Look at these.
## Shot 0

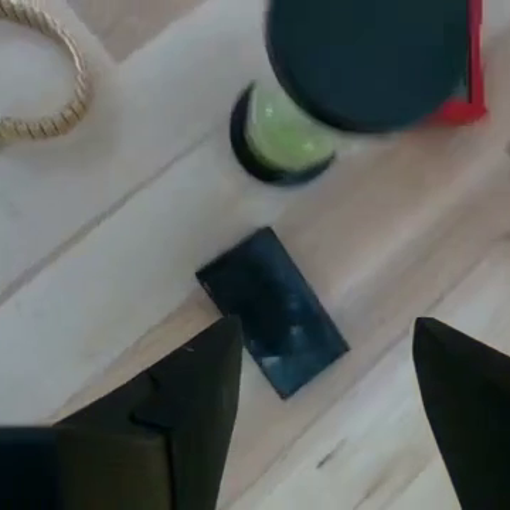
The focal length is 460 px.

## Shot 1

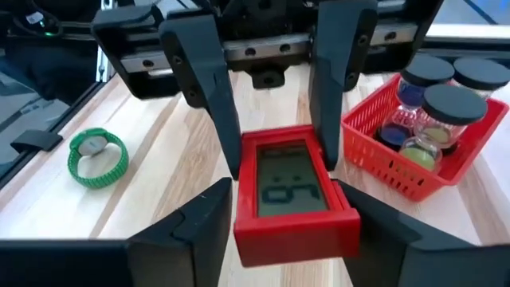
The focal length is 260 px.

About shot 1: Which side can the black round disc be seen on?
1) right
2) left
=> 1
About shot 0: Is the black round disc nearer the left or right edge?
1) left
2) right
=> 2
